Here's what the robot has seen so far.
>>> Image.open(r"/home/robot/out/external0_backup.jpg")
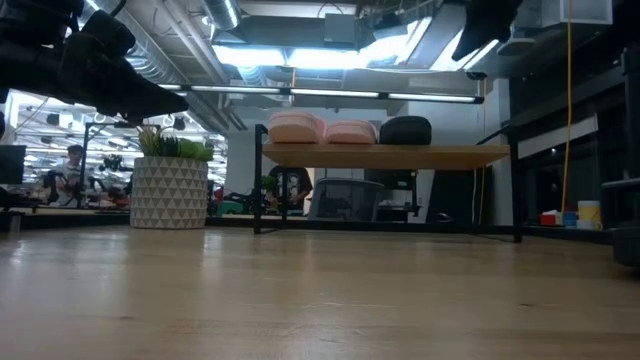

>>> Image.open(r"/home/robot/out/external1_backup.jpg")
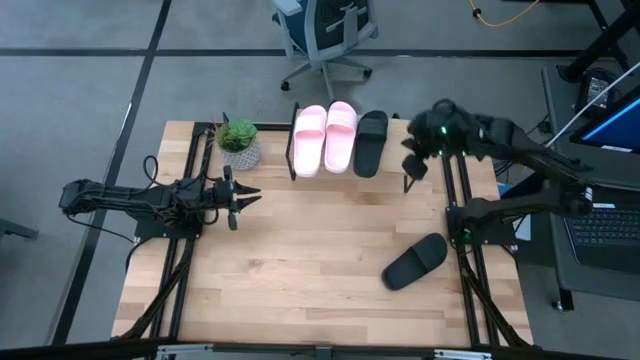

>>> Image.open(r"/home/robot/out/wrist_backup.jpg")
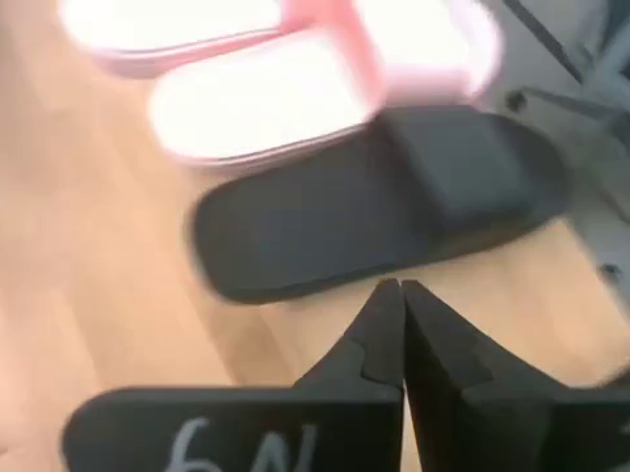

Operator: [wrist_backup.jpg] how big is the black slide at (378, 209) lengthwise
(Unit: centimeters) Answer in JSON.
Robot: {"answer_cm": 22.9}
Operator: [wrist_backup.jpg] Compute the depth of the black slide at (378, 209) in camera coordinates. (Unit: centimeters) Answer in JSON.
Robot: {"answer_cm": 25.1}
